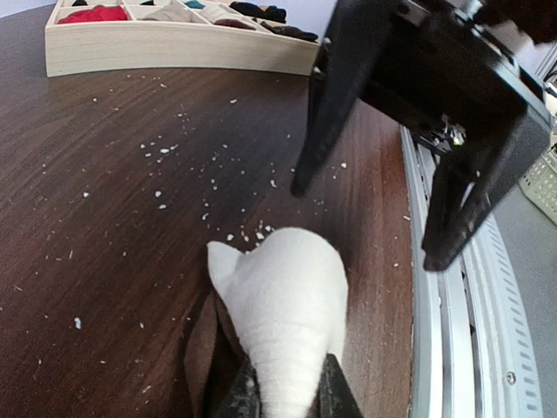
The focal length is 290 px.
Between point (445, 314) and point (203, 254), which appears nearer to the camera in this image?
point (203, 254)

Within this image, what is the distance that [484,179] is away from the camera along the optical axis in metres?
0.095

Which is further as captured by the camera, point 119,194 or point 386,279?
point 386,279

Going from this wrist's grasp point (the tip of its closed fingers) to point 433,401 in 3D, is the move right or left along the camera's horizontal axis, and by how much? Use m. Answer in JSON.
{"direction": "right", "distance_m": 0.078}

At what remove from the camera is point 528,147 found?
0.284ft

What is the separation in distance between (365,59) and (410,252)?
0.486ft

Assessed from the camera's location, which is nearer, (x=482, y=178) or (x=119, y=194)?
(x=482, y=178)

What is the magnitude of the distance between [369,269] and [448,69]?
119 mm

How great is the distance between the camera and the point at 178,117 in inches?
8.14

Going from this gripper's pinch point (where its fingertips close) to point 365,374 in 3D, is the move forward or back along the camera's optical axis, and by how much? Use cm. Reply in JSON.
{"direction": "forward", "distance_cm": 3.0}

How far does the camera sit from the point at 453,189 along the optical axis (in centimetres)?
12.9

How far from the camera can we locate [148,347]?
9.9cm

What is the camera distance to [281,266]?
3.75 inches

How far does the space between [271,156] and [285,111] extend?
0.083m

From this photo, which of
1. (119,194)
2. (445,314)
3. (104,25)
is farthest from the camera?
(104,25)

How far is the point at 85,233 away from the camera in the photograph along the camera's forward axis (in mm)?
119

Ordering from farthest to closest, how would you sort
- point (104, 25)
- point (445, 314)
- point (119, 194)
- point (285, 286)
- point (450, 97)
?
point (104, 25) > point (445, 314) > point (119, 194) > point (450, 97) > point (285, 286)

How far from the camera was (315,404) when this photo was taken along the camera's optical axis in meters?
0.065

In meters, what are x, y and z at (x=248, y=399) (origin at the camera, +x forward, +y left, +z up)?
(0.066, 0.010, -0.047)

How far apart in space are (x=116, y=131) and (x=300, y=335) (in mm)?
179

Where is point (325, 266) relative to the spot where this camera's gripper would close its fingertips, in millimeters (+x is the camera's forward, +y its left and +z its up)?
(7, -13, 35)

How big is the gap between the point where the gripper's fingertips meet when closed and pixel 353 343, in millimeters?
52

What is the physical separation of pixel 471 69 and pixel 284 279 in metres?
0.108

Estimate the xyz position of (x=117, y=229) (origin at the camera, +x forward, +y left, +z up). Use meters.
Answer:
(0.128, 0.083, -0.006)

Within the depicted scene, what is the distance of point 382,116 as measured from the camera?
1.230 feet

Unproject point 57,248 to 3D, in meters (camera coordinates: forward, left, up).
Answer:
(0.108, 0.107, -0.015)

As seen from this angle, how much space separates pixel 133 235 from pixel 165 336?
0.174ft
